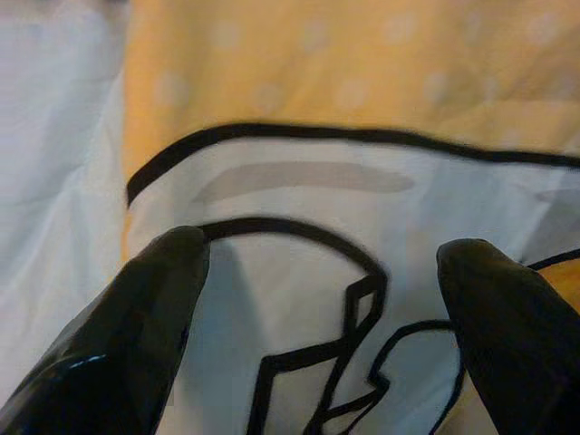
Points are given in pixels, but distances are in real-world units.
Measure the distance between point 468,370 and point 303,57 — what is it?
93 mm

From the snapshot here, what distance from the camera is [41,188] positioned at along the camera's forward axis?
127 millimetres

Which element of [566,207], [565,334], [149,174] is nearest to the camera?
[565,334]

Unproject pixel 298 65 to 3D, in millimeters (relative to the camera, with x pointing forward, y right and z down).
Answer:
(109, 2, -45)

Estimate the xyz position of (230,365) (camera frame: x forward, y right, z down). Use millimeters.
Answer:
(111, -19, 44)

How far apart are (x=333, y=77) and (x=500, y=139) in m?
0.061

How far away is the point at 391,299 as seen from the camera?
12.2 cm

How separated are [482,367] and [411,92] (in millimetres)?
79

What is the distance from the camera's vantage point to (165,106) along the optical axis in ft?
0.347

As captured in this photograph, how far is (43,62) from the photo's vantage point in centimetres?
15.3

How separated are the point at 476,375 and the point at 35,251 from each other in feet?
0.428

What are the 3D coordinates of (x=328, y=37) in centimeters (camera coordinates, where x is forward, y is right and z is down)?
(11.0, 1.1, -5.4)

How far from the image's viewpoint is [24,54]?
0.514ft

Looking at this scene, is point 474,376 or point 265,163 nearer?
point 474,376

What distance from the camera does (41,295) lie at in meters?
0.116

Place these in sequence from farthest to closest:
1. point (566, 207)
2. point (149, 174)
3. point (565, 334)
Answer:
point (566, 207), point (149, 174), point (565, 334)

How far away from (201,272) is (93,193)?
5.3cm

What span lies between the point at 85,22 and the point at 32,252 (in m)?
0.106

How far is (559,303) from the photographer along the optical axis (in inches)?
2.60

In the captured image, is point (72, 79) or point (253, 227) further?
point (72, 79)

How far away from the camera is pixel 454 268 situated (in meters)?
0.091

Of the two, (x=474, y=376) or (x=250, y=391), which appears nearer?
(x=474, y=376)

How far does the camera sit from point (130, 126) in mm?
108
